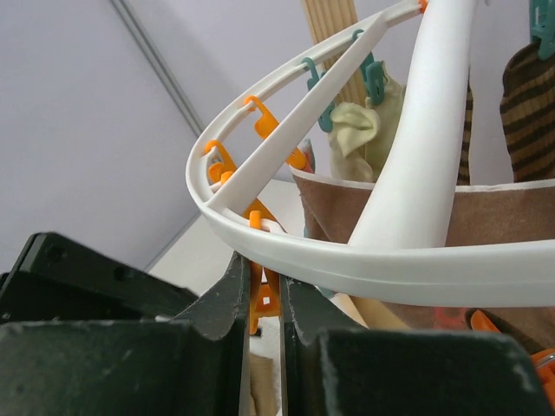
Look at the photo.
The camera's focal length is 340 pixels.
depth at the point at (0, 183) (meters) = 0.717
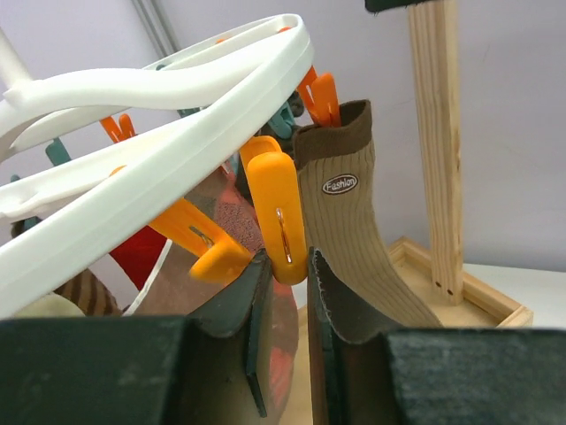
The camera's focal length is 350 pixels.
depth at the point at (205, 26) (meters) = 0.568
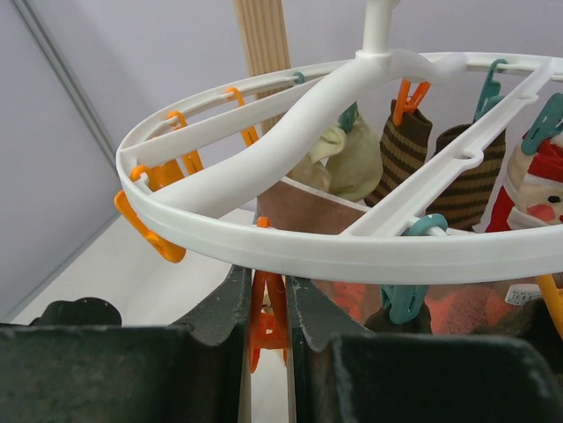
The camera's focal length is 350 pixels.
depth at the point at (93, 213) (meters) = 0.969
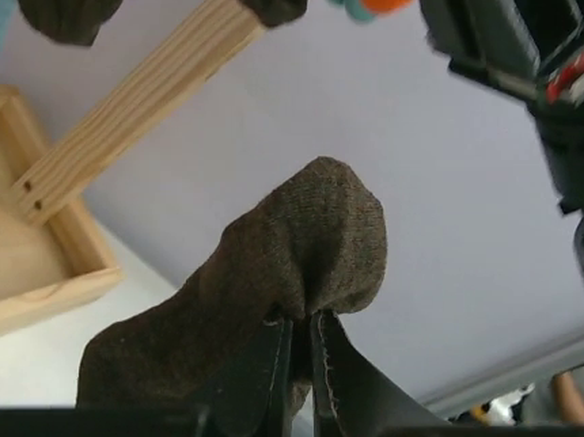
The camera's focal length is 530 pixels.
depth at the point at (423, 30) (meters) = 0.516
